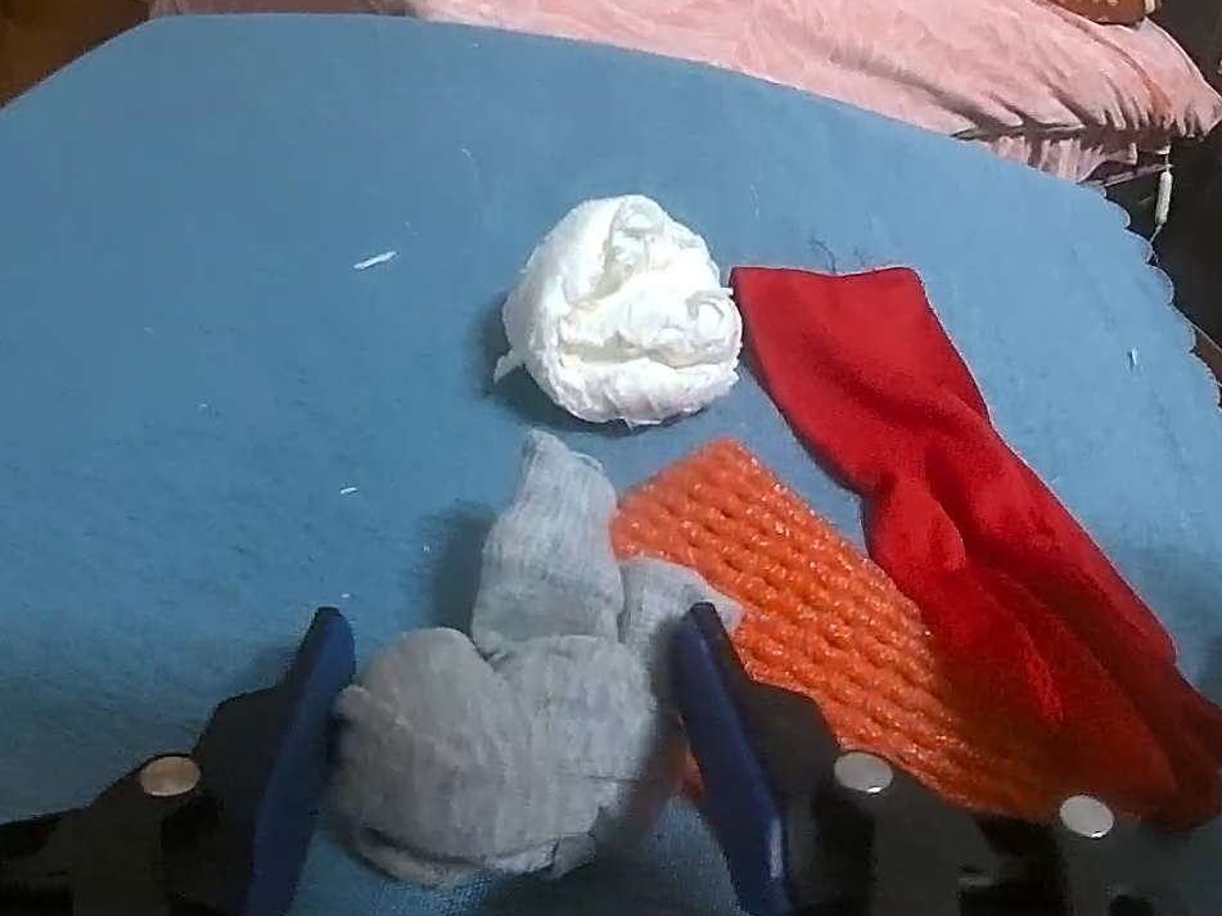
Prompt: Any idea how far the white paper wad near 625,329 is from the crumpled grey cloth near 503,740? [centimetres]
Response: around 10.2 centimetres

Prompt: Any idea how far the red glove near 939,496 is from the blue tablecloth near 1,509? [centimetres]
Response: around 22.8 centimetres

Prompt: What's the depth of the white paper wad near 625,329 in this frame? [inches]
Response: around 6.8 inches

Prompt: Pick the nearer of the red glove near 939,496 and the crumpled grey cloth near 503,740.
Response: the crumpled grey cloth

